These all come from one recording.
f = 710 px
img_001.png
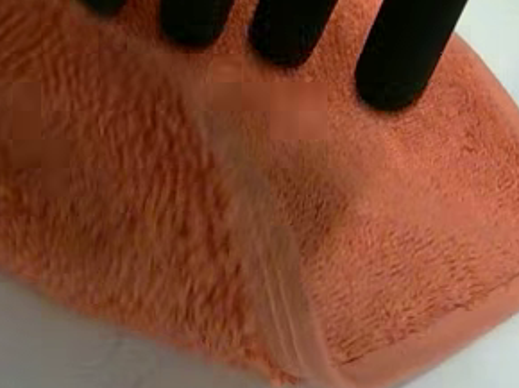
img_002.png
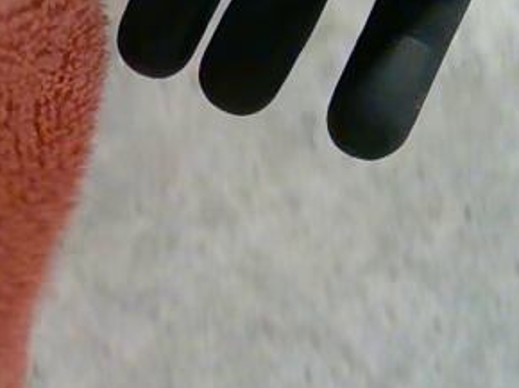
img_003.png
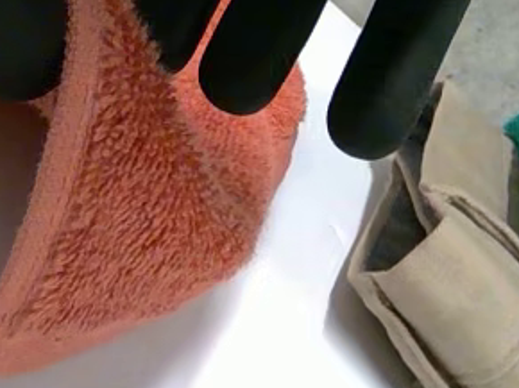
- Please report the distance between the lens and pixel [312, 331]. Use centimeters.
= 21
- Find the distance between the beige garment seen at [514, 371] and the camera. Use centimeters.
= 20
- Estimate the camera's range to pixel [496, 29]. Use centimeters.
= 58
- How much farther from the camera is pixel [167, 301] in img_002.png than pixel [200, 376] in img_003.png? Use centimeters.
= 43
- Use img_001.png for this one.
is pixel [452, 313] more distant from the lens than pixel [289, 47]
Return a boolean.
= True
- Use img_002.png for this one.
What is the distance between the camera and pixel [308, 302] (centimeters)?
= 58
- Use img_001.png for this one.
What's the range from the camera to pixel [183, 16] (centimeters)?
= 15
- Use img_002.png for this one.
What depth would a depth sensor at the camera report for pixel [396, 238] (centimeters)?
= 55
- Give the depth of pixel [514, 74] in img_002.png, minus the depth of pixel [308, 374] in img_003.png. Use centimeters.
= 33
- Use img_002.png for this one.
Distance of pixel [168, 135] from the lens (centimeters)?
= 57
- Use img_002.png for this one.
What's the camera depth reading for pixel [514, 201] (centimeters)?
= 54
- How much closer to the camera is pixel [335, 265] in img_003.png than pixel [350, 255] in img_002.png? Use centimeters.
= 32
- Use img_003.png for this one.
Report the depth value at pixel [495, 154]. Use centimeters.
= 28
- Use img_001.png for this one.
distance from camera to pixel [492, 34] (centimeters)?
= 34
